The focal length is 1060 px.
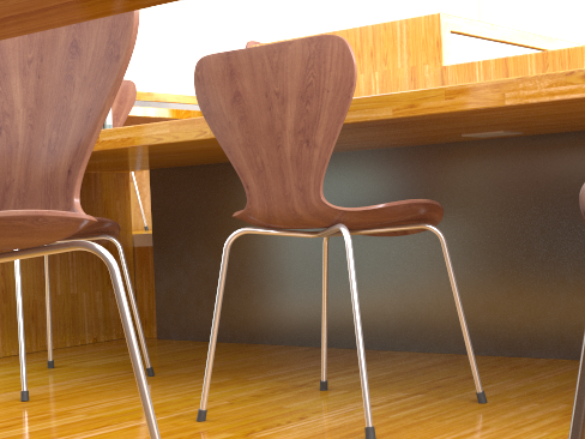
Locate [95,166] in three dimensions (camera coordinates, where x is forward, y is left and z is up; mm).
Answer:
(3222, 578, 158)

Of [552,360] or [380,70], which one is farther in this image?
[380,70]

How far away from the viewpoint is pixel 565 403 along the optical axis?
2.00 metres

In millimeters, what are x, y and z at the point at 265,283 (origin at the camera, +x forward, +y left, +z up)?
(3220, 79, -193)

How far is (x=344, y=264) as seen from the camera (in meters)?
3.01

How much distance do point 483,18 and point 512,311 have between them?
3.38m

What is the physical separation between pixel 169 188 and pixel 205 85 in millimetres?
1478

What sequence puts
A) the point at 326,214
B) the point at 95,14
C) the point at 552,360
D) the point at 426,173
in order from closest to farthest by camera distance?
the point at 95,14
the point at 326,214
the point at 552,360
the point at 426,173

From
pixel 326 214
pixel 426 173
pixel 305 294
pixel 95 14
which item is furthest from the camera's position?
pixel 305 294

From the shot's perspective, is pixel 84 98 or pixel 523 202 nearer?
pixel 84 98

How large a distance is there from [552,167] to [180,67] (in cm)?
762

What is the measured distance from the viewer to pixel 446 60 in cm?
306

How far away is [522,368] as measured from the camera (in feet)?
8.06

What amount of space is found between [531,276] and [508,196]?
8.3 inches

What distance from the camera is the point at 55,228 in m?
1.25

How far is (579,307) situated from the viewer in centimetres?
252

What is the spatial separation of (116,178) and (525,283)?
157cm

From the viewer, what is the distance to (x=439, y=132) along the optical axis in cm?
239

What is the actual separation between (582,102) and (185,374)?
1.32 meters

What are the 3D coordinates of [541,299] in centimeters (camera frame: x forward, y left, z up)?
(259, -62, -20)

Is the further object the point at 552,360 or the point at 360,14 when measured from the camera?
the point at 360,14

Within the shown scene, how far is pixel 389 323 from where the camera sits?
2913 millimetres

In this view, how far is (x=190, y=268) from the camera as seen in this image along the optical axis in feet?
11.3
